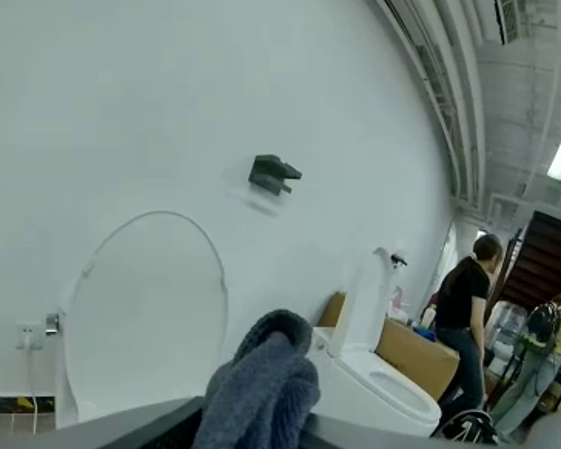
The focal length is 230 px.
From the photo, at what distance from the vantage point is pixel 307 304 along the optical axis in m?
1.31

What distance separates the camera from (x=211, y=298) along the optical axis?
477 millimetres

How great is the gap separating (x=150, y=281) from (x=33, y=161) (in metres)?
0.46

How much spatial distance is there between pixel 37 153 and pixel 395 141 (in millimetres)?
1979

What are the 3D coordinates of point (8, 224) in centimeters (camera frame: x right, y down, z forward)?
(-66.0, -5.4, 34.4)

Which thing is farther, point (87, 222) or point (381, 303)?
point (381, 303)

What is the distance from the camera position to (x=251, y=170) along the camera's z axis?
0.88 meters

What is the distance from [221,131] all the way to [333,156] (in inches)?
25.16

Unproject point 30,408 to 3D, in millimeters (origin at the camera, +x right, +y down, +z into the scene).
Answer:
(-802, 563, 310)

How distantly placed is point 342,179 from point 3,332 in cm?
156.8

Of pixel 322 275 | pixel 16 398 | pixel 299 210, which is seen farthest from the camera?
pixel 322 275

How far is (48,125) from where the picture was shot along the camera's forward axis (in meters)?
0.40

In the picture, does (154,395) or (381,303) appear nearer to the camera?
(154,395)

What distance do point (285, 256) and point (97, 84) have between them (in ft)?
3.14

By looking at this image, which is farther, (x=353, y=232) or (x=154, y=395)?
(x=353, y=232)

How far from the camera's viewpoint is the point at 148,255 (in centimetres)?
37.9

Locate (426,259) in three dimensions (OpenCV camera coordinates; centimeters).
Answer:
(209.6, 40.7, 322.9)

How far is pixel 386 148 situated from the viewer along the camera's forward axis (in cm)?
162.6

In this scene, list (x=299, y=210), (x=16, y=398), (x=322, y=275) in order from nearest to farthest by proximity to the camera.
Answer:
1. (x=16, y=398)
2. (x=299, y=210)
3. (x=322, y=275)

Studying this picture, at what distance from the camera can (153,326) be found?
14.62 inches

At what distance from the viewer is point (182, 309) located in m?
0.42

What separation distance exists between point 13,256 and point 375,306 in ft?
4.99

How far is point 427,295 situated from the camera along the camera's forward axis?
3.97 meters
